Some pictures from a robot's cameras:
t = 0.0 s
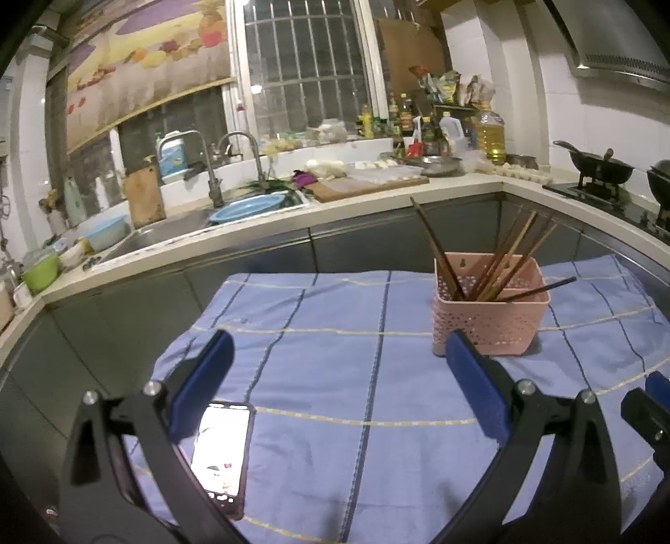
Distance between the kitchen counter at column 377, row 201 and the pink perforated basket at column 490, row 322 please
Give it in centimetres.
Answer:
50.6 centimetres
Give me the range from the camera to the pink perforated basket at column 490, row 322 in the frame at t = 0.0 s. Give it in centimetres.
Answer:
28.3 centimetres
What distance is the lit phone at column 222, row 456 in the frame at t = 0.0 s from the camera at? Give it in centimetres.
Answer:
22.1 centimetres
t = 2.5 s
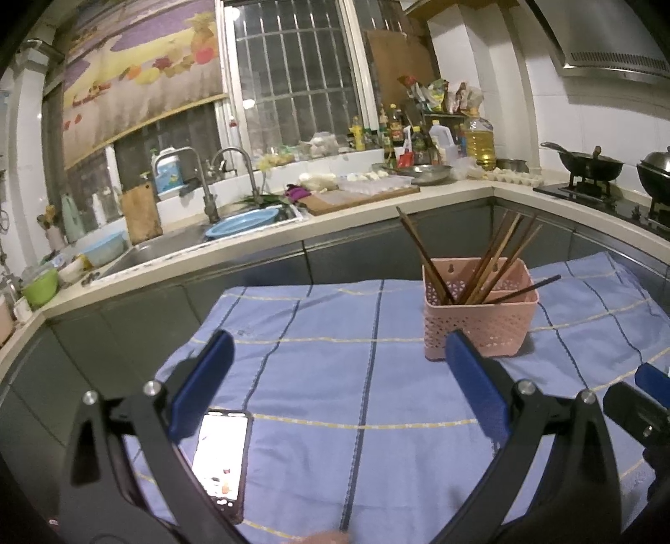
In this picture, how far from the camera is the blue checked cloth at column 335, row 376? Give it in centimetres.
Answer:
34.2 centimetres
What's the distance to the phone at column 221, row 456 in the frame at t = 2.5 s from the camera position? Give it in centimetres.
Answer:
22.9 centimetres
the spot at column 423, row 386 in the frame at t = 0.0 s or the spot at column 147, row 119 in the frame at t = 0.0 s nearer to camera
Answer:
the spot at column 423, row 386 in the frame at t = 0.0 s
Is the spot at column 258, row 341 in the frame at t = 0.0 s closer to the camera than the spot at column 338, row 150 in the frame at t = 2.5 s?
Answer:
yep
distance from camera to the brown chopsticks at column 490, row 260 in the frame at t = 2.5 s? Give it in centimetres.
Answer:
31.3 centimetres
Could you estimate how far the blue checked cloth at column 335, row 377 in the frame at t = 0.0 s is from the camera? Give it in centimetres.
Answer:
32.7 centimetres
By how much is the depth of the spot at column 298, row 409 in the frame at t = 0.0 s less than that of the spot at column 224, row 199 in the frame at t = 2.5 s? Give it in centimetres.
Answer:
78.7 centimetres
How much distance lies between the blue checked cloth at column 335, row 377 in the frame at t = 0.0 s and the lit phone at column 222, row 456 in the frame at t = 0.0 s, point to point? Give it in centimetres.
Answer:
18.8 centimetres
